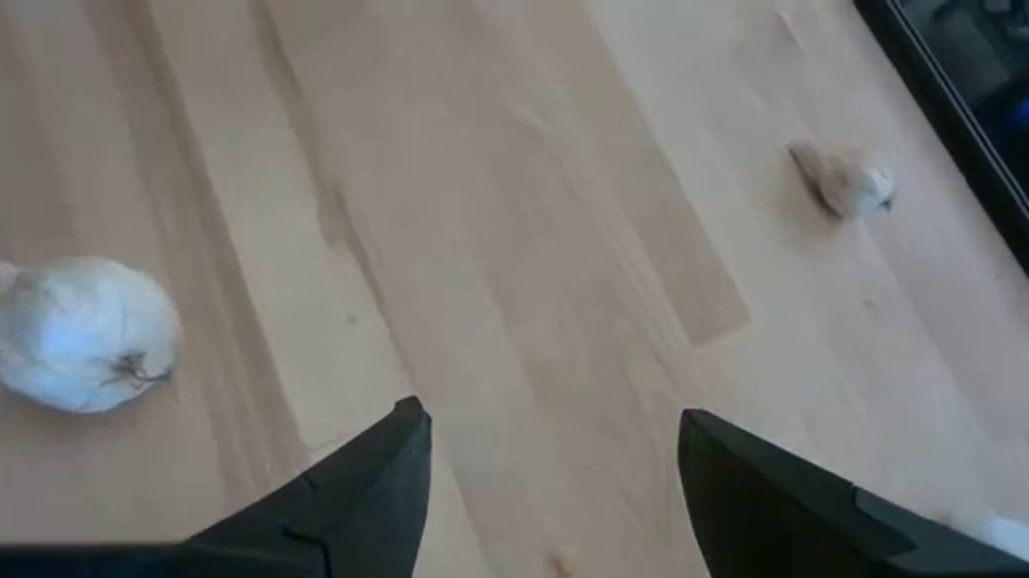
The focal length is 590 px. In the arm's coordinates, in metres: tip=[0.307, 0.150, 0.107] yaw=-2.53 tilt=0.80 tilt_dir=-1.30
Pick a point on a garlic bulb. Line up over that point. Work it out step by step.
Garlic bulb: at (81, 323)
Where the gripper would land: (429, 490)
Error right in the picture ~ -0.106 m
Error up in the picture ~ 0.034 m
Picture right, in the arm's axes = (cos(yaw), sin(yaw)) = (cos(-2.53), sin(-2.53)) = (-0.819, -0.574)
Picture up, in the arm's axes = (-sin(yaw), cos(yaw)) = (0.574, -0.819)
Move = error right * picture right + error up * picture up = -0.106 * (-0.819, -0.574) + 0.034 * (0.574, -0.819) = (0.106, 0.033) m
Target = tip + move = (0.307, 0.150) + (0.106, 0.033) = (0.413, 0.183) m
Length of the move = sqrt(0.106**2 + 0.033**2) = 0.111 m
Lined up already (within 0.02 m)? 0.111 >= 0.02, so no
